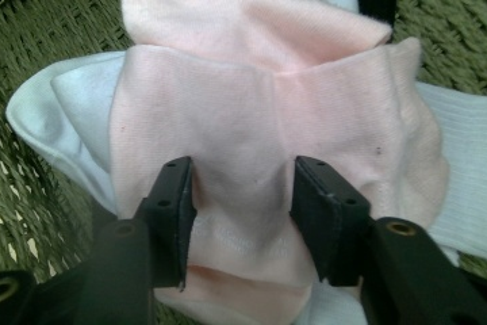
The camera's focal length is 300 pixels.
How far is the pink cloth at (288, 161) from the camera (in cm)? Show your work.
True size ≈ 12.5 cm
Opposite edges: (111, 161), (445, 161)
Size in the image = 445 - 111 = 334 px
Depth = focal length * true size / size in the image = 300 * 12.5 / 334 = 11.2 cm
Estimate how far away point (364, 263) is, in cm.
6.8
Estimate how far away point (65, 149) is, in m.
0.137
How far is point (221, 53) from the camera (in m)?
0.105
